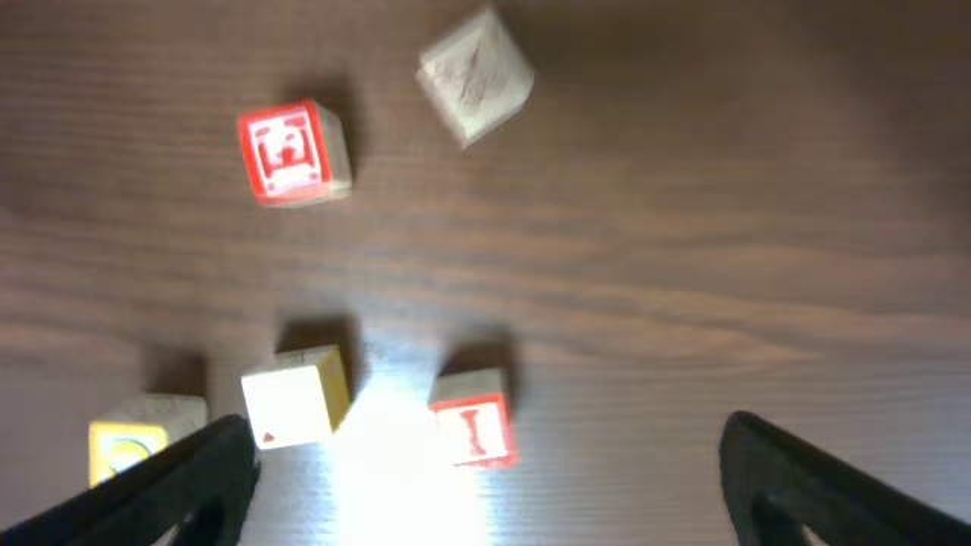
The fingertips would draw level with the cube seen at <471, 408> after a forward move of 77mm.
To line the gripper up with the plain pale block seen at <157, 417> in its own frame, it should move 132mm left and 65mm down.
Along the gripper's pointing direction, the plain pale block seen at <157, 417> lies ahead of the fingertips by 83mm.
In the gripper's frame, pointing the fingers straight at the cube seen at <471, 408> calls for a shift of 4mm left and 55mm down.
